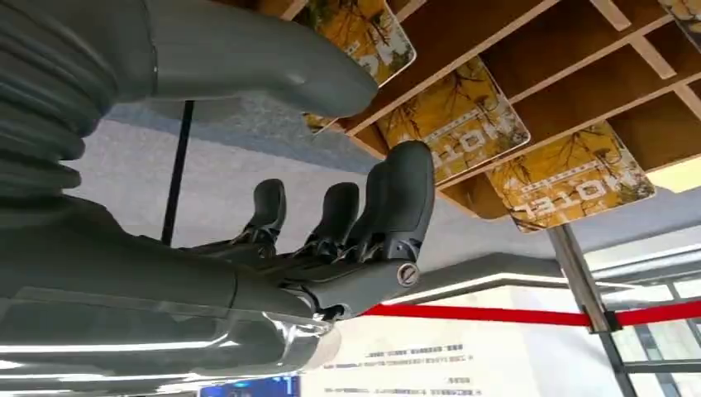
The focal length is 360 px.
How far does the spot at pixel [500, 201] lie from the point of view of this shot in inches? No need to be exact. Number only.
8
